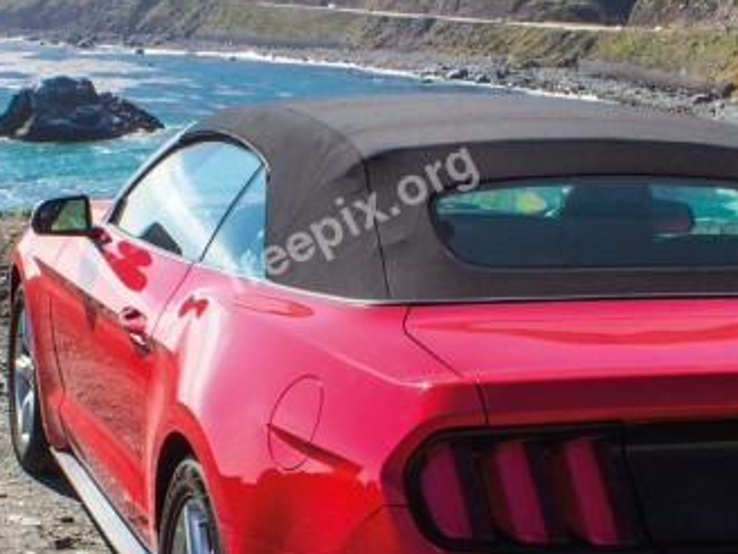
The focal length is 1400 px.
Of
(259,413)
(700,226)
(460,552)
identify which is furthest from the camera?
(700,226)

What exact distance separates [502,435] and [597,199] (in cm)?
129

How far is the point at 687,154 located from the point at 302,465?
1506mm

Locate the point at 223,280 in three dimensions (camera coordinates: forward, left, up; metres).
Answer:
(3.45, 0.36, -0.01)

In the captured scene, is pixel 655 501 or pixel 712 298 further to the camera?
pixel 712 298

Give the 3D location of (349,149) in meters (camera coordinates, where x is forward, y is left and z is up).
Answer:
(3.44, 0.05, 0.31)

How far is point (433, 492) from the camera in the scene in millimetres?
2416

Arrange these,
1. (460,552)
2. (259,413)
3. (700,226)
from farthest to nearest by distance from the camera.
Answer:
(700,226)
(259,413)
(460,552)

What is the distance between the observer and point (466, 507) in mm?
2405

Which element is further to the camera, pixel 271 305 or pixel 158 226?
pixel 158 226

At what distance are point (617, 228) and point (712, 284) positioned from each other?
0.39 m

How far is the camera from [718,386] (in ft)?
7.94

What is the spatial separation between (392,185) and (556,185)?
0.46 m

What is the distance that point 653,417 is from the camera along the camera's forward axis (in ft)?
7.89

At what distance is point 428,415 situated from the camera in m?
2.39

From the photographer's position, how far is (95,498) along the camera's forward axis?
14.0 ft

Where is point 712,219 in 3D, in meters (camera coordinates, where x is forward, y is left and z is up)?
(3.58, -0.88, 0.15)

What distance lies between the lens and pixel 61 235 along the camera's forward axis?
4.69 meters

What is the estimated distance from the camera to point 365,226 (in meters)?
3.18

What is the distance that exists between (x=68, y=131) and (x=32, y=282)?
69.2 meters

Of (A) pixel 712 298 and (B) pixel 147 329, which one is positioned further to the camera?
(B) pixel 147 329

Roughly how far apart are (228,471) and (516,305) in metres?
0.69

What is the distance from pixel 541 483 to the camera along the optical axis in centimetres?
241
